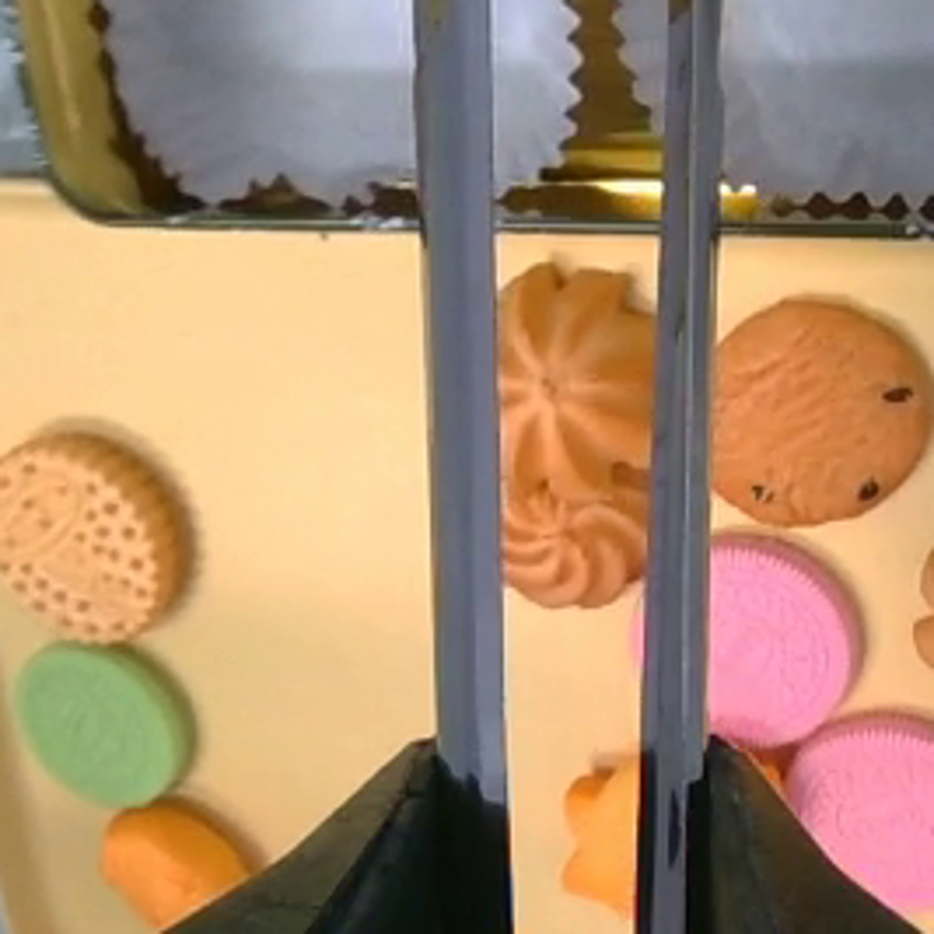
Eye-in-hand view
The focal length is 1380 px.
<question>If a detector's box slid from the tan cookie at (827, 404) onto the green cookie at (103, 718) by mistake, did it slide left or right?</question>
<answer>Left.</answer>
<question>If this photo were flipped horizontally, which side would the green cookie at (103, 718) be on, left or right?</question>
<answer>Right.</answer>
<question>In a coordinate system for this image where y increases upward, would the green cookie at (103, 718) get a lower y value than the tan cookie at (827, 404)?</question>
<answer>Yes.</answer>
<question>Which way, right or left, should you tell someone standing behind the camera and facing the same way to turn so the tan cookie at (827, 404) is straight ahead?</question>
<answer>Right.</answer>
